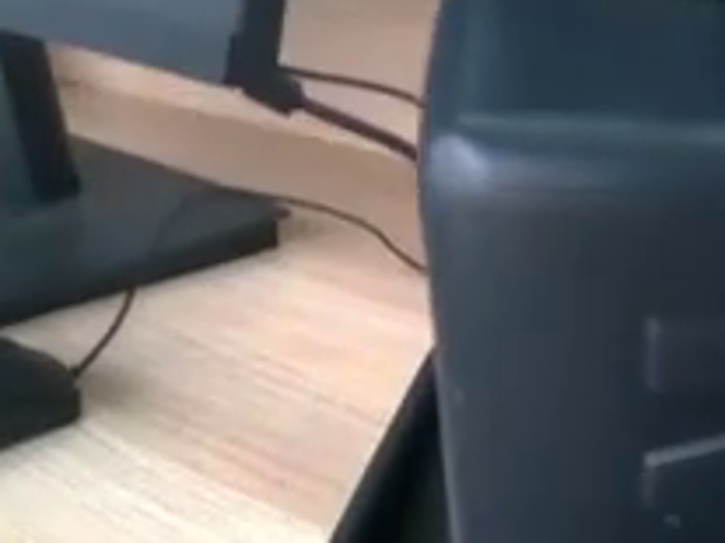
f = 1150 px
Q: For this image, determine the depth of the spot at pixel 313,478. A rough figure will do.
A: 12 inches
Q: Where along the depth axis is the spot at pixel 327,422, counting from the camera? A rough figure will do.
A: 13 inches
Q: Let me know the depth of the spot at pixel 145,260. A rough figure will do.
A: 17 inches
Q: Looking at this photo, what's the depth of the spot at pixel 523,310? A rough figure will do.
A: 2 inches
Q: Is the spot at pixel 285,253 in excess of 8 inches from the lens? Write 1 for yes and 0 for no.
A: 1
Q: What is the direct line distance between the spot at pixel 443,173 and the spot at pixel 313,478? A rough figure will do.
A: 10 inches
